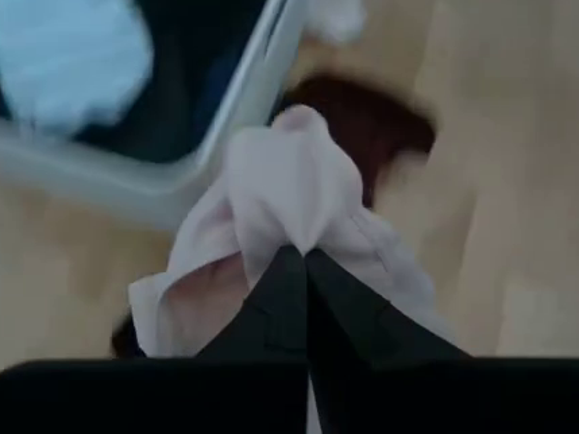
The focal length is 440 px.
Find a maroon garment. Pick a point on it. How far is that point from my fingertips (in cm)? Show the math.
Where the fingertips would meet: pixel (307, 272), depth ≈ 11.0 cm
Maroon garment: pixel (378, 128), depth ≈ 39.0 cm
Ahead = object depth - fingertip depth = 39.0 - 11.0 = 28.0 cm
Right of the fingertips ≈ 9.0 cm
Down from the fingertips ≈ -7.9 cm
Total distance = sqrt(ahead^2 + right^2 + down^2) = sqrt(28.0^2 + 9.0^2 + (-7.9)^2) = 30.5 cm
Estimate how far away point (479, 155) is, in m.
0.440
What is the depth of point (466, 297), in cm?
39.3
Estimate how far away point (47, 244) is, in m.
0.407
